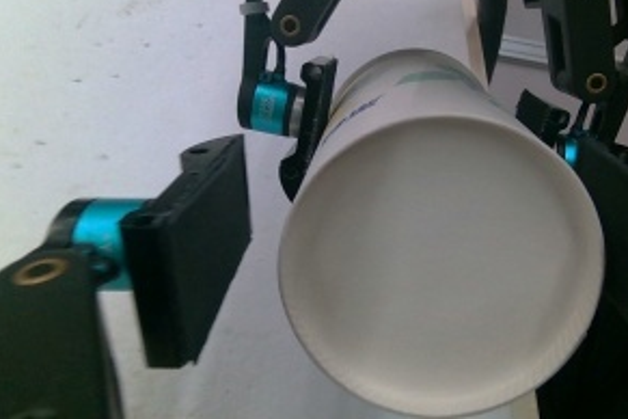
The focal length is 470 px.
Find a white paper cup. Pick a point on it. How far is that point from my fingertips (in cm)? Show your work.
Where the fingertips would meet: pixel (406, 190), depth ≈ 11.4 cm
White paper cup: pixel (441, 262), depth ≈ 7.7 cm
Forward = object depth - fingertip depth = 7.7 - 11.4 = -3.7 cm
Right of the fingertips ≈ 0.3 cm
Down from the fingertips ≈ 0.9 cm
Total distance = sqrt(forward^2 + right^2 + down^2) = sqrt((-3.7)^2 + 0.3^2 + 0.9^2) = 3.8 cm
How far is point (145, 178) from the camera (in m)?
0.226
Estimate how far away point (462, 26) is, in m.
0.315
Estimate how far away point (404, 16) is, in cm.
31.5
